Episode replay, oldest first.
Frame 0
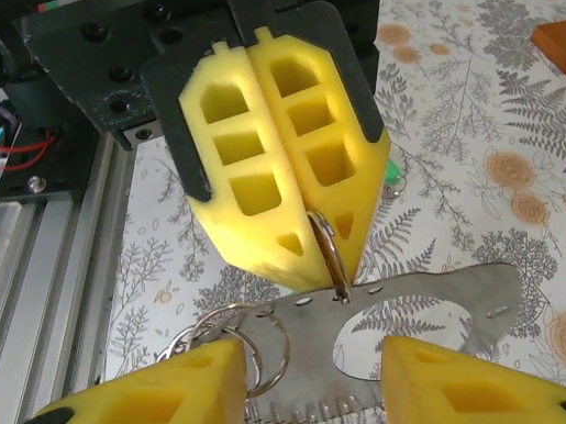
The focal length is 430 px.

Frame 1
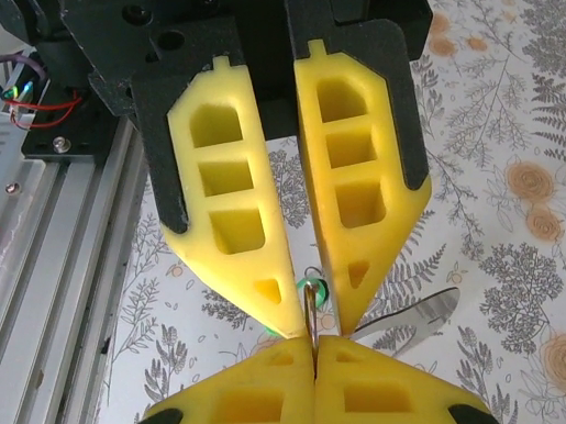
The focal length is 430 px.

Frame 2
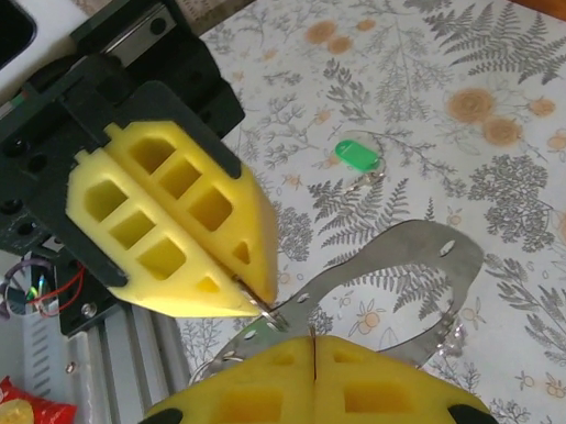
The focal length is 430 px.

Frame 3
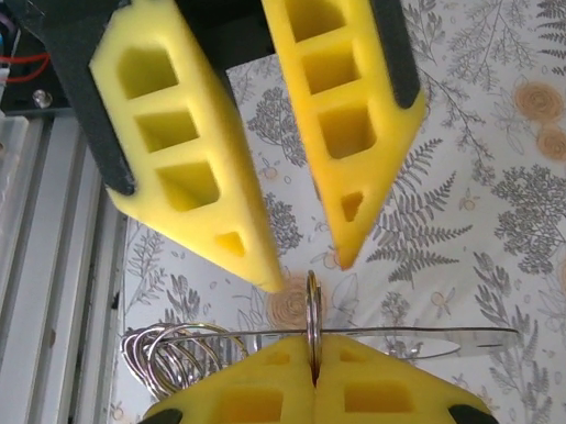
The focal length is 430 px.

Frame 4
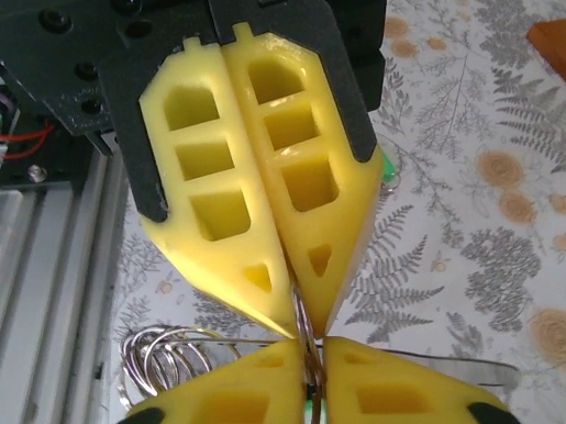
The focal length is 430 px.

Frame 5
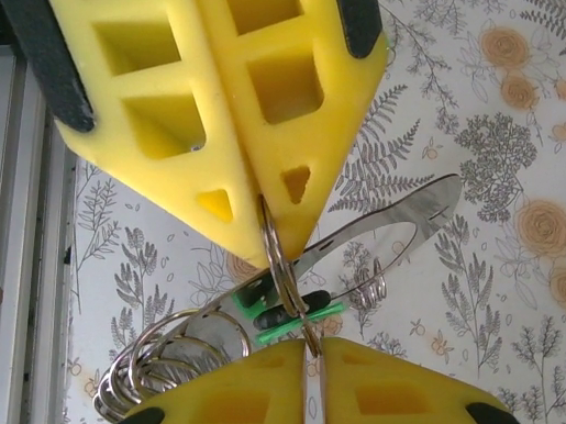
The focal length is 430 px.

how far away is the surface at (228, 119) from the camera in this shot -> 6.4 cm
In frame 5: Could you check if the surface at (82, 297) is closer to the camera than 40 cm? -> yep
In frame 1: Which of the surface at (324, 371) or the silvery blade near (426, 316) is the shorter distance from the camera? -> the surface at (324, 371)
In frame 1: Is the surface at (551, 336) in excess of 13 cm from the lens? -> yep
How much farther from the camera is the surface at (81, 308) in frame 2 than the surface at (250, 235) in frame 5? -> 34.6 cm
